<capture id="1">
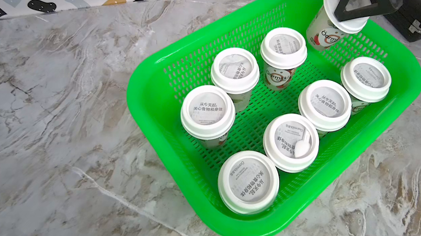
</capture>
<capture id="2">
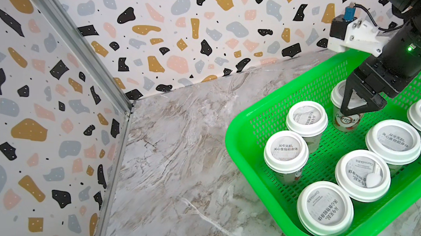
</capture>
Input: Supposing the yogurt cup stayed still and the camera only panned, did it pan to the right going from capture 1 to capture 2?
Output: no
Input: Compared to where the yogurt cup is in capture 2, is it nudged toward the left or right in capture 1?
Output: left
